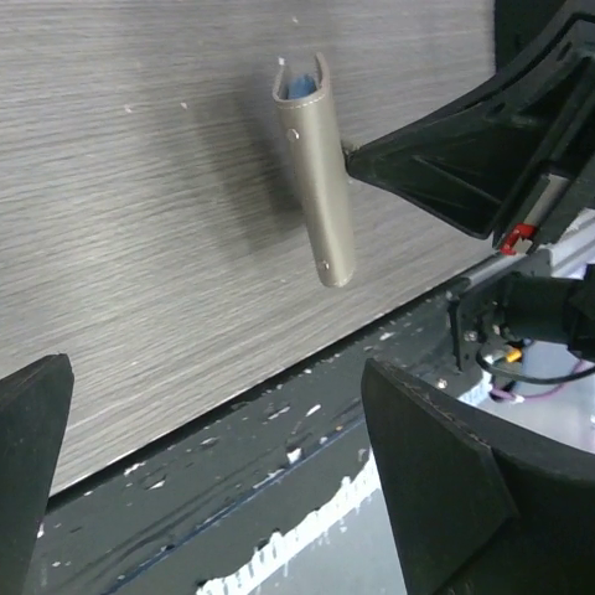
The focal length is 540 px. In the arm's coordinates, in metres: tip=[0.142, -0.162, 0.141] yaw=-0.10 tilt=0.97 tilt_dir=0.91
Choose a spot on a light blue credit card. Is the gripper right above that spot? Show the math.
Light blue credit card: pixel (300, 84)
Going straight down, the gripper lands at: (46, 316)
Error right in the picture: about 0.106 m
Error up in the picture: about 0.112 m
Picture right, in the arm's axes = (cos(yaw), sin(yaw)) = (cos(-0.10), sin(-0.10)) = (0.995, -0.100)
Picture up, in the arm's axes = (-sin(yaw), cos(yaw)) = (0.100, 0.995)
Move = error right * picture right + error up * picture up = 0.106 * (0.995, -0.100) + 0.112 * (0.100, 0.995) = (0.117, 0.101) m
Target = tip + move = (0.142, -0.162) + (0.117, 0.101) = (0.259, -0.061) m
Length of the move = sqrt(0.117^2 + 0.101^2) = 0.155 m
Lined up (within 0.02 m)? 0.155 >= 0.02, so no
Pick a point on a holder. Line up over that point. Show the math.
Holder: pixel (314, 174)
Going straight down, the gripper lands at: (46, 316)
Error right in the picture: about 0.106 m
Error up in the picture: about 0.068 m
Picture right, in the arm's axes = (cos(yaw), sin(yaw)) = (cos(-0.10), sin(-0.10)) = (0.995, -0.100)
Picture up, in the arm's axes = (-sin(yaw), cos(yaw)) = (0.100, 0.995)
Move = error right * picture right + error up * picture up = 0.106 * (0.995, -0.100) + 0.068 * (0.100, 0.995) = (0.112, 0.057) m
Target = tip + move = (0.142, -0.162) + (0.112, 0.057) = (0.254, -0.105) m
Length of the move = sqrt(0.112^2 + 0.057^2) = 0.126 m
Lined up already (within 0.02 m)? 0.126 >= 0.02, so no
